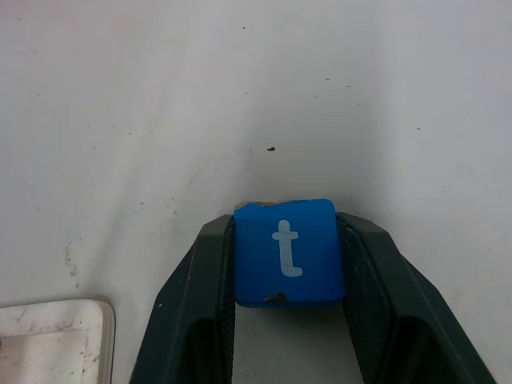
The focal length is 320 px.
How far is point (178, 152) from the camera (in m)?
0.119
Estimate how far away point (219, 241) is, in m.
0.075
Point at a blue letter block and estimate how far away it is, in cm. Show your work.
Position in the image: (288, 252)
Edge pixels: (286, 202), (290, 305)
Span in the image = sqrt((290 - 286)**2 + (305 - 202)**2) = 103 px
True span ~ 2.8 cm
Distance = focal length * true span / span in the image = 320 * 2.8 / 103 = 8.7 cm
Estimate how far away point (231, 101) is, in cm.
12.5
